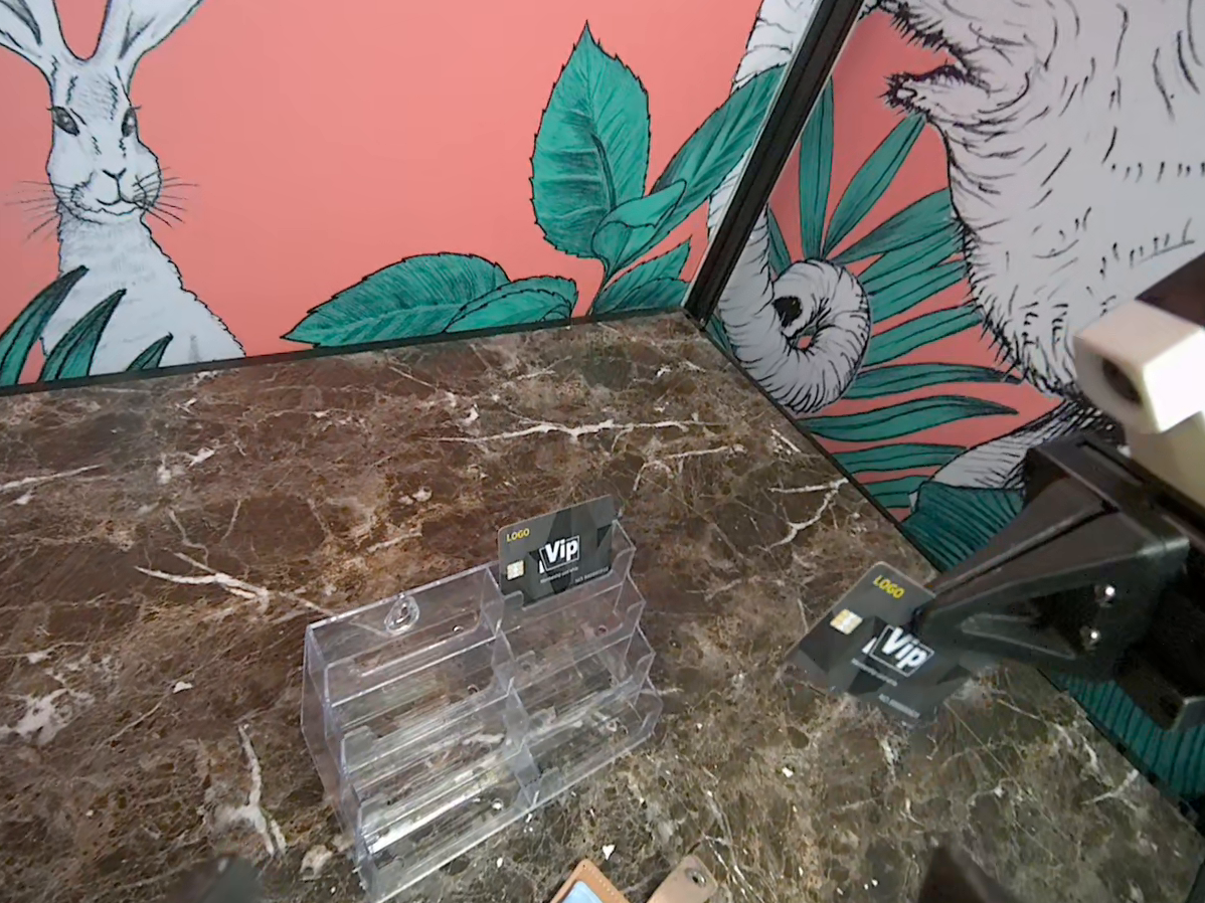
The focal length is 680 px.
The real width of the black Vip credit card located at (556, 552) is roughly 4.9 centimeters.
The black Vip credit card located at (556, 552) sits 41.3 centimeters from the camera.
